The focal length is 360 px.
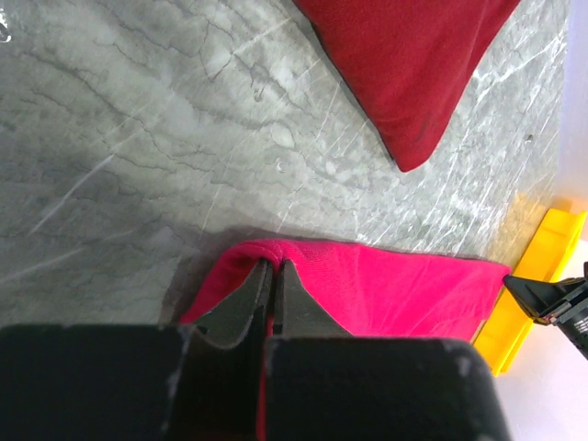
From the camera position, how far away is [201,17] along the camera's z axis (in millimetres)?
110

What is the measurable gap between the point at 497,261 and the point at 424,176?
1.315 ft

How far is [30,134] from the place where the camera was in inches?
3.63

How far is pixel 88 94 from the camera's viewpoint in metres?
0.097

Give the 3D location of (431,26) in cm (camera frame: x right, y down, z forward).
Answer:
(5.8, -8.2, 14.8)

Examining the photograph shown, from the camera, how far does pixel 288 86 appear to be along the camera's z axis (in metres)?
0.144

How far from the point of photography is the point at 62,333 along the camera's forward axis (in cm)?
3.3

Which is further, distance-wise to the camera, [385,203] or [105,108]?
[385,203]

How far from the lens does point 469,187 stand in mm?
343

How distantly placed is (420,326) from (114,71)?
0.364m

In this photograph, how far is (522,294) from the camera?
61.3 cm

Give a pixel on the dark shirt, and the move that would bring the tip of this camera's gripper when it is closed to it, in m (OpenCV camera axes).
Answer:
(413, 55), offset (0.057, -0.089, 0.002)

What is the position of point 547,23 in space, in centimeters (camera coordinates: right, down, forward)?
(22.8, -17.9, 31.9)

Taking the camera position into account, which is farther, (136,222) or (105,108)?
(136,222)

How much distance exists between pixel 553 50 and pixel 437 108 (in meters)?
0.282

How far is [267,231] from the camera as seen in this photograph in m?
0.169

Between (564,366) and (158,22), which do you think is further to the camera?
(564,366)

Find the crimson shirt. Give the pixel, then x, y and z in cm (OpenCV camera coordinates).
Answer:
(395, 285), at (8.5, 5.1, 29.5)

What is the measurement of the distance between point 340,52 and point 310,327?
110 millimetres
